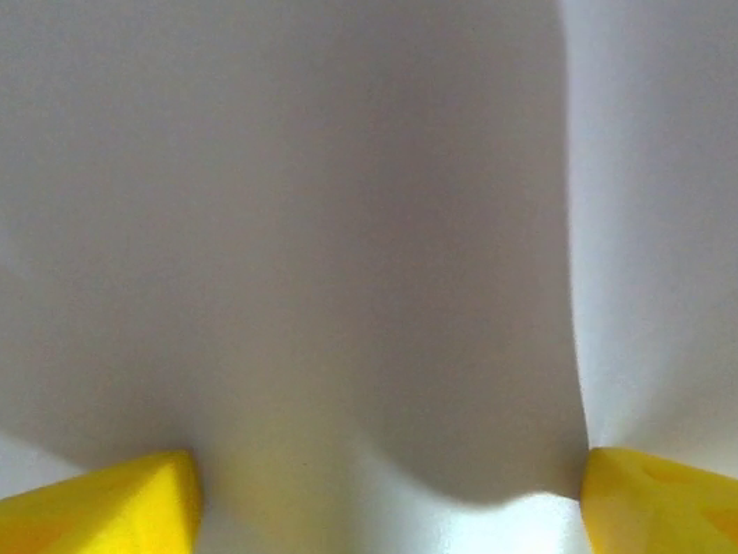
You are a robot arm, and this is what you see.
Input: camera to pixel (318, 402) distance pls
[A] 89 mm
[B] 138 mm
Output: A
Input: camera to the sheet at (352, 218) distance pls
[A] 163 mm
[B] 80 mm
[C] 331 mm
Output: B
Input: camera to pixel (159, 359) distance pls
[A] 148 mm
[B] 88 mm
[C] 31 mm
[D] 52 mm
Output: B
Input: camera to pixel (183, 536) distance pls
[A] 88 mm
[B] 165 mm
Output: A
